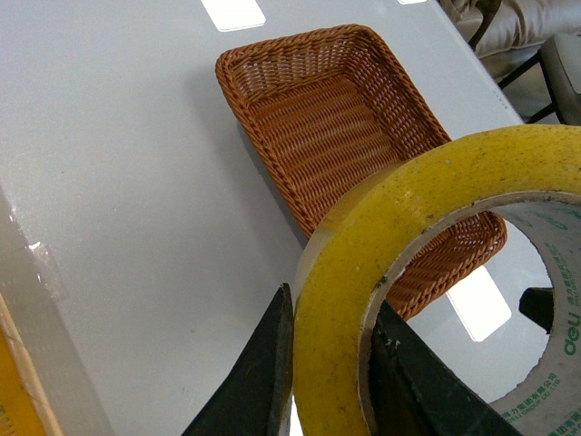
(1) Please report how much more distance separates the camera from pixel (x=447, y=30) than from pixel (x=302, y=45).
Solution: Around 21.9 cm
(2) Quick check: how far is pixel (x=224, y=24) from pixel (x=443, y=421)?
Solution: Around 56.2 cm
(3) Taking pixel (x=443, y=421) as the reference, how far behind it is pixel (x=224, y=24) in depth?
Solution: Around 45.2 cm
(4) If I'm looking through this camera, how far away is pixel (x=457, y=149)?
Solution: Around 8.0 cm
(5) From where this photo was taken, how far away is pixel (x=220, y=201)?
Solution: Around 40.8 cm
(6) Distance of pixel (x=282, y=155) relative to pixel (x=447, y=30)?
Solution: Around 47.3 cm
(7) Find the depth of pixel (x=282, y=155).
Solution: Around 44.3 cm
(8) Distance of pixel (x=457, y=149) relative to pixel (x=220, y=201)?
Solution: Around 34.7 cm
